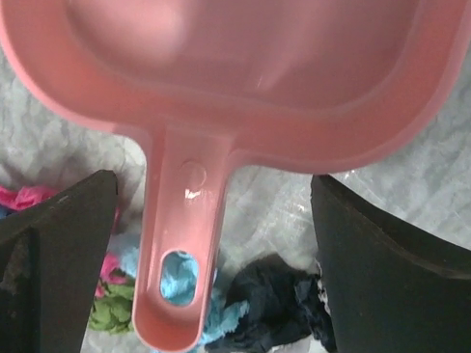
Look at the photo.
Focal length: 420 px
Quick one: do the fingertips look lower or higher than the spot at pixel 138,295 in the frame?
Higher
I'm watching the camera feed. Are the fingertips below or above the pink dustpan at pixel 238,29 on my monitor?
Below
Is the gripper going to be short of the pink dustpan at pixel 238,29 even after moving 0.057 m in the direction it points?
Nope
